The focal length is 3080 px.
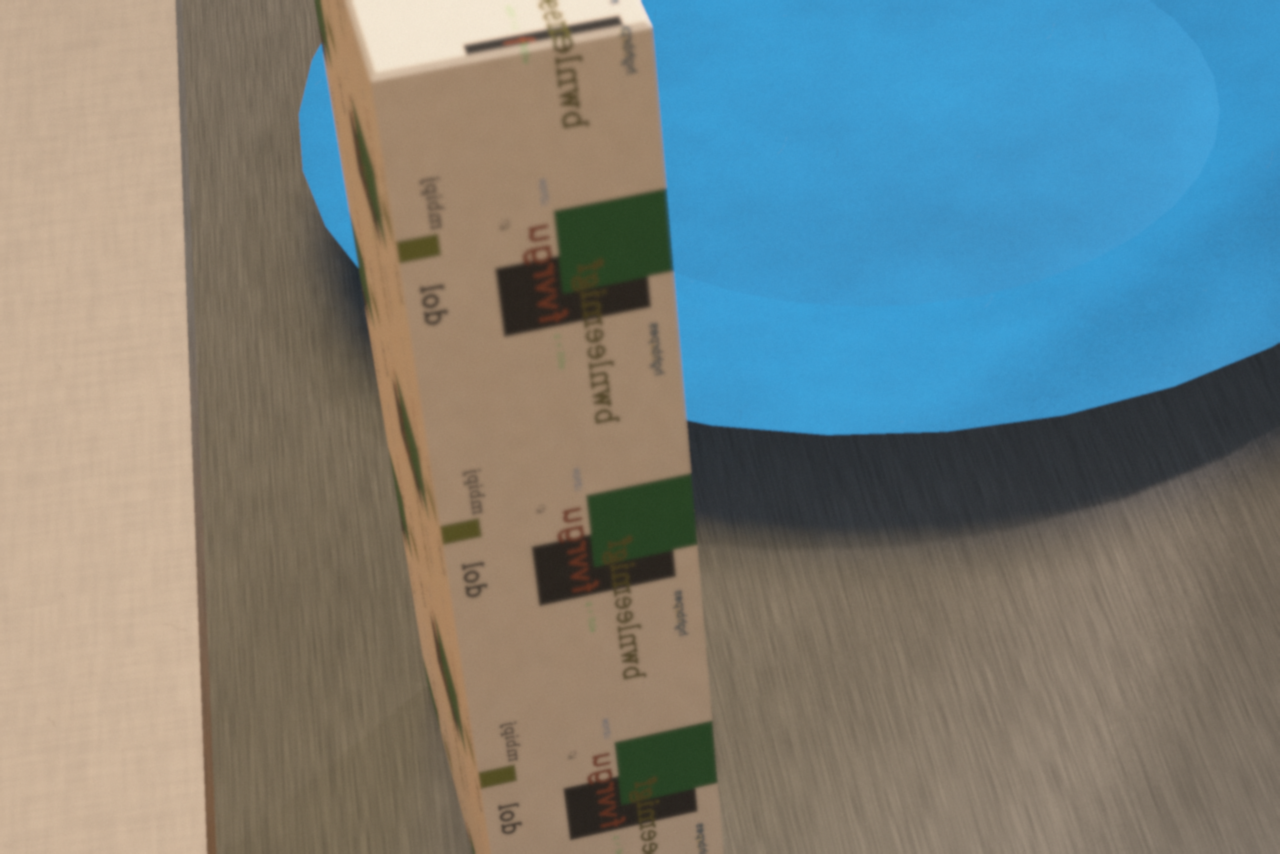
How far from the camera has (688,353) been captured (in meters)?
0.627

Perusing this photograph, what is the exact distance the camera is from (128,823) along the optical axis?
1.823 meters

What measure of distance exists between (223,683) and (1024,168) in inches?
8.69

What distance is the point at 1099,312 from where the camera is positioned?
2.064ft

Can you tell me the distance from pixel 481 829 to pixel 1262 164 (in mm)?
266

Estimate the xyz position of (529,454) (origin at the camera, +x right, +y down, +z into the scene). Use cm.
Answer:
(-1.6, 0.4, 43.8)

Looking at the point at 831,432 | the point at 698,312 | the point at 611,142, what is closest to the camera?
the point at 611,142

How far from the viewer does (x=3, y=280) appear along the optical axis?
2266mm

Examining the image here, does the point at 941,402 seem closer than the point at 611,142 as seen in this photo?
No

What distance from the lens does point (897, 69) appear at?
718mm

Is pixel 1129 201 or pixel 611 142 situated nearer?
pixel 611 142

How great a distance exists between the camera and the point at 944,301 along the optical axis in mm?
647

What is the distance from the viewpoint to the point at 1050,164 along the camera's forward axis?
0.683 meters

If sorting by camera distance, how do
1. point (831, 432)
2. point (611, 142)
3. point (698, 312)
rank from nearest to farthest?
point (611, 142), point (831, 432), point (698, 312)

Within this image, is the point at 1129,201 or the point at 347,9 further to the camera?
the point at 1129,201

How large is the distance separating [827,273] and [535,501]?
225mm

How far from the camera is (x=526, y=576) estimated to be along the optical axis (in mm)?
452

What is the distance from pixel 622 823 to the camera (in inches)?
19.23

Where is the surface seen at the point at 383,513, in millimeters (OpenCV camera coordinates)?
(-51, 17, 613)

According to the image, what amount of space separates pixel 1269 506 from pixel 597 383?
0.678 ft

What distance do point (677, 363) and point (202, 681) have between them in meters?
0.181

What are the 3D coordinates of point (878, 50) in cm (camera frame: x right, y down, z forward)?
(5.6, -8.9, 72.5)

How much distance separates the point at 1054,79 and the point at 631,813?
0.919ft
